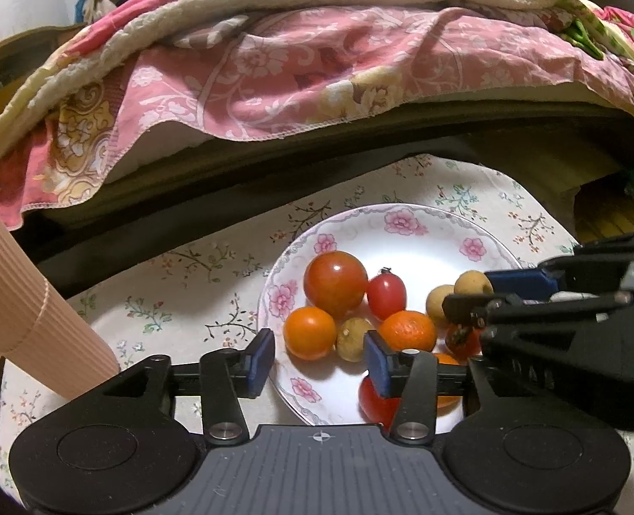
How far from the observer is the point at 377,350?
0.120m

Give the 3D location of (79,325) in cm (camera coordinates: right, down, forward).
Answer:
(-15.7, 4.3, 16.2)

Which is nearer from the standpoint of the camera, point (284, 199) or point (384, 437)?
point (384, 437)

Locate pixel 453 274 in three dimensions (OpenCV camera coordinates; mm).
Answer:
(102, 13, 222)

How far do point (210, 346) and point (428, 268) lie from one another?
6.72 inches

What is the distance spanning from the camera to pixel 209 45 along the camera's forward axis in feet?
0.562

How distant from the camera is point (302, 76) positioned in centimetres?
21.6

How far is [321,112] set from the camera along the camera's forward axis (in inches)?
8.37

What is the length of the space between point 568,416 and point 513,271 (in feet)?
0.400

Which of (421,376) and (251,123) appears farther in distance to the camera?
(251,123)

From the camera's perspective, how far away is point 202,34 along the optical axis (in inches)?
6.79

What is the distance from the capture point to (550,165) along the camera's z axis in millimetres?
388

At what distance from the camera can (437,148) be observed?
0.285m

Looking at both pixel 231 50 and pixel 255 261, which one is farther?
pixel 255 261

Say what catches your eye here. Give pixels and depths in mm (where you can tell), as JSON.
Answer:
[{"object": "white flowered plate", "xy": [428, 249], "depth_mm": 236}, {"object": "mandarin", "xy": [408, 331], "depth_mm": 168}, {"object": "cherry tomato", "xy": [386, 296], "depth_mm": 197}, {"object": "big tomato", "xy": [335, 283], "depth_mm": 191}, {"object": "pink ribbed roll", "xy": [25, 308]}, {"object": "small orange", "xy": [310, 332], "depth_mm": 170}]

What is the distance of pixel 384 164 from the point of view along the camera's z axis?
284 millimetres

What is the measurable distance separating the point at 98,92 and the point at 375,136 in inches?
9.59

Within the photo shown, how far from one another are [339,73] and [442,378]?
225 millimetres
